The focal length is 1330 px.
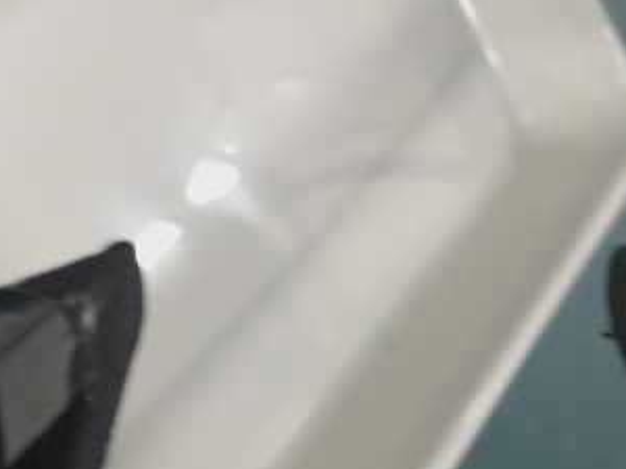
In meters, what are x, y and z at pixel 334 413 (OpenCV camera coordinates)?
(0.007, 0.056, 0.418)

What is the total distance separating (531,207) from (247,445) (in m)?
0.154

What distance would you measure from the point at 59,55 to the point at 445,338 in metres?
0.160

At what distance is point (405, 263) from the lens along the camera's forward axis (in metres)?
0.453

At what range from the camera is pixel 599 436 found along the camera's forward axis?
1.729 feet

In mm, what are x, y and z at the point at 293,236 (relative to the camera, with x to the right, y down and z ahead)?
(-6, 1, 416)

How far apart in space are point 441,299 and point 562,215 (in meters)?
0.057

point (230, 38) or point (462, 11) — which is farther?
point (462, 11)

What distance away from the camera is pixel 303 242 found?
41.9 centimetres

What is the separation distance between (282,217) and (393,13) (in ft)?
0.316

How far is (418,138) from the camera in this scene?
46.6 cm

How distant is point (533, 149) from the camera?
50.8 centimetres

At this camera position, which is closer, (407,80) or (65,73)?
(65,73)

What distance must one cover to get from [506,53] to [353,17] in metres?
0.079

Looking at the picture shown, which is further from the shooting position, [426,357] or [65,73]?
[426,357]

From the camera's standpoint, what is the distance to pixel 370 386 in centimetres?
42.8

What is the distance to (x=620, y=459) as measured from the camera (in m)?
0.535

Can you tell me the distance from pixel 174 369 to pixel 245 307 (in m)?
0.033

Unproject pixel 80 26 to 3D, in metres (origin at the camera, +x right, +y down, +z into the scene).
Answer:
(-0.064, -0.057, 0.368)

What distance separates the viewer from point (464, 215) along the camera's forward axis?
1.566 feet

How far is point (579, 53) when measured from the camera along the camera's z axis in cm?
49.0
